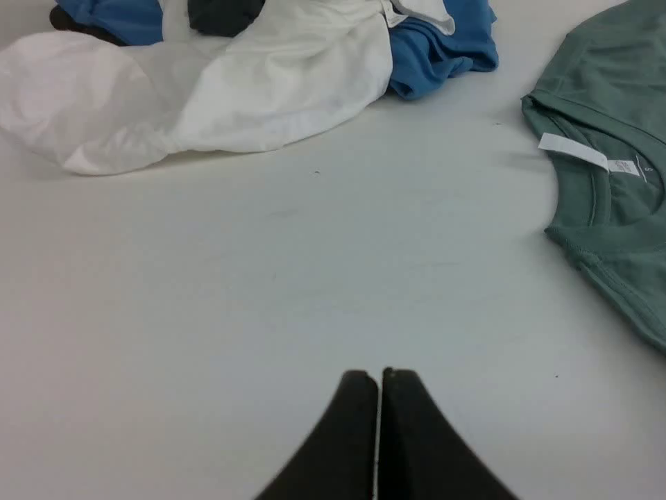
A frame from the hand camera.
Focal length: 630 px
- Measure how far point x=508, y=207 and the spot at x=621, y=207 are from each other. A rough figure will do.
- Around 7cm
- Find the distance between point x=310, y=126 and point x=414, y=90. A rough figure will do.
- Around 9cm
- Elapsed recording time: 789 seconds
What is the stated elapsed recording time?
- The stated elapsed recording time is 789 seconds.
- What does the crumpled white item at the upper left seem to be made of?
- Woven fabric
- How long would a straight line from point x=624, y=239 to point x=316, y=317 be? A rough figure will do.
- Around 18cm
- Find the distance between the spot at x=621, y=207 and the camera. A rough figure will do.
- Around 38cm
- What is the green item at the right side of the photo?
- It appears to be a green garment with a white label attached.
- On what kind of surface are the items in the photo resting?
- The items are resting on a plain, pale, flat surface.
